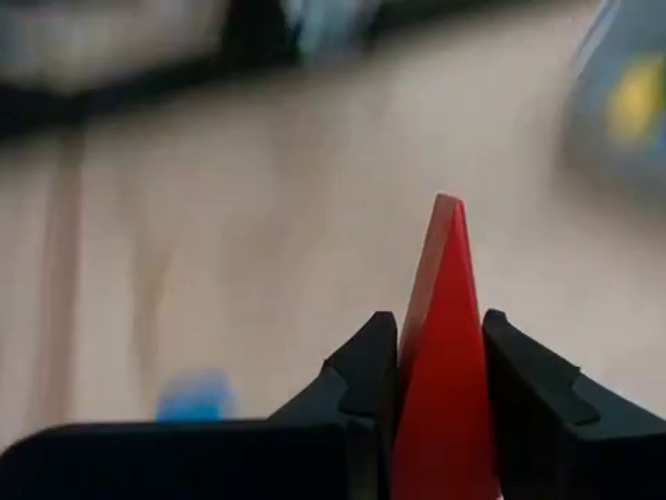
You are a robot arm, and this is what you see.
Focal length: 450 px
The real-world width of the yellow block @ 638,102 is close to 38 mm.
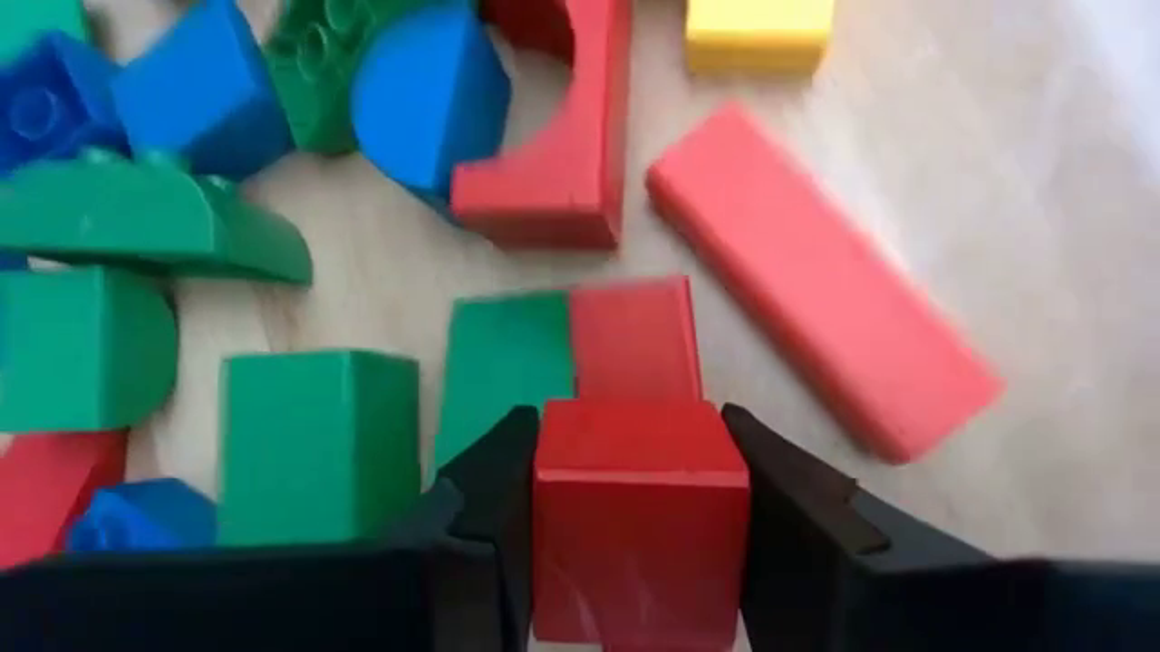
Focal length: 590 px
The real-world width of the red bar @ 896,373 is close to 26 mm.
